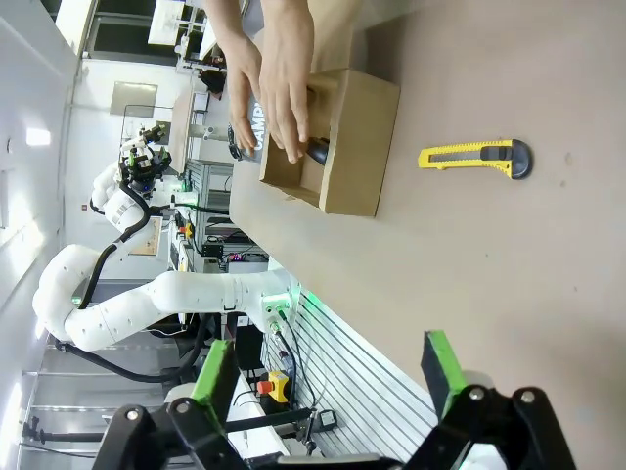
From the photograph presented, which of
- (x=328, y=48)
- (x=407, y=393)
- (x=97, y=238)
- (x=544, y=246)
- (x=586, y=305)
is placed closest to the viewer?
(x=586, y=305)

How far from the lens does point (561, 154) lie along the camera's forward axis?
0.25m

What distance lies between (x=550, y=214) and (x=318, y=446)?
2.706ft

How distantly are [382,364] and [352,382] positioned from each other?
122mm

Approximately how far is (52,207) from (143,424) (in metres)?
5.83

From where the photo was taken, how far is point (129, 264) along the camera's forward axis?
528.1cm

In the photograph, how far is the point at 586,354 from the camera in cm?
22.4

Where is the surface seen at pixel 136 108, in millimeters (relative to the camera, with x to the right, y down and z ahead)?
(-2982, -2271, 5158)

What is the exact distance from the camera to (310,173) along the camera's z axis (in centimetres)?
64.4

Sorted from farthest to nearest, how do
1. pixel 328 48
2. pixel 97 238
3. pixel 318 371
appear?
pixel 97 238 > pixel 318 371 > pixel 328 48

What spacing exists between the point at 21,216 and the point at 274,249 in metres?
3.91

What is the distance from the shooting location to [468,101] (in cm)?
33.9

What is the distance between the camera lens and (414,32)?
402 mm

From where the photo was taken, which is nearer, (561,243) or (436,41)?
(561,243)

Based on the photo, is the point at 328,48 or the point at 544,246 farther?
the point at 328,48

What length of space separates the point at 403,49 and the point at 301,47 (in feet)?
0.49

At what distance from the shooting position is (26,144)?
2.94m

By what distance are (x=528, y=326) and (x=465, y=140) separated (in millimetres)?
203

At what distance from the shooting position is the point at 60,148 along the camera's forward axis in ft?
14.66

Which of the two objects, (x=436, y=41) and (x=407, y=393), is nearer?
(x=436, y=41)

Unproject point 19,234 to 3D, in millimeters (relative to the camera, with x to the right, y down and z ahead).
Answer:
(-3279, -92, 2965)

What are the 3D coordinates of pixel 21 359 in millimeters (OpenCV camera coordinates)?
(-3257, 1306, 2808)

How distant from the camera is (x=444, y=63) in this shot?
0.36 metres
